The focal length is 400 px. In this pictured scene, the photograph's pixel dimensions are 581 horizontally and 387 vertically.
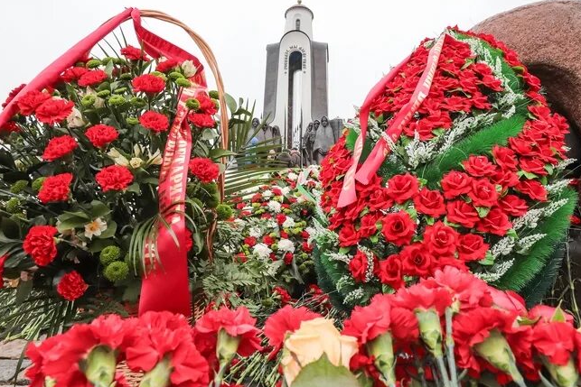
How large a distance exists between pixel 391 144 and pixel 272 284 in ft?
3.08

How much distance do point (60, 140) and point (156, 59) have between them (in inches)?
23.1

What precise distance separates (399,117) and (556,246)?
0.74m

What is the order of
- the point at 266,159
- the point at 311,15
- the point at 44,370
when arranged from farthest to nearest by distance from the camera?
1. the point at 311,15
2. the point at 266,159
3. the point at 44,370

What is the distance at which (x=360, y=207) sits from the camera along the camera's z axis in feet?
4.90

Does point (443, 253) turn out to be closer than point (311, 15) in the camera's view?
Yes

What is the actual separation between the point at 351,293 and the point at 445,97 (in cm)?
90

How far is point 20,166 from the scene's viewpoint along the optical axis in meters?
1.29

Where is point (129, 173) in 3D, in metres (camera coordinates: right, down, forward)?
(-0.44, -0.05, 1.12)

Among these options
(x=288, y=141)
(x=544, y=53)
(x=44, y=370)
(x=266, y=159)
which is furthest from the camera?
(x=288, y=141)

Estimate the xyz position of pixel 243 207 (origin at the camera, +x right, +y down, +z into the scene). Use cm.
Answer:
(-30, 9, 268)

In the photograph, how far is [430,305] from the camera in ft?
1.67

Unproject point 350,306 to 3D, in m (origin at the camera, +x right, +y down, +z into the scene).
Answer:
(0.24, 0.44, 1.58)

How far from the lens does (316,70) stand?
739 inches

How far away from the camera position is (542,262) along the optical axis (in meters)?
1.35

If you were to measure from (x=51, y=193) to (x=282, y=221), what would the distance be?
1.66m

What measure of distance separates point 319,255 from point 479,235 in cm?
62

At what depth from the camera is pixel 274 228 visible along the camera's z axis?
262 cm

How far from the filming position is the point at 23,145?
52.2 inches

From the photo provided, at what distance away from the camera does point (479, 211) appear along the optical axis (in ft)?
4.36

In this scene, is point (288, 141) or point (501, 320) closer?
point (501, 320)

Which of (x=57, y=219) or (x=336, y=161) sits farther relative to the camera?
(x=336, y=161)

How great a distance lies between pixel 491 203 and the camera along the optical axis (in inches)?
52.1
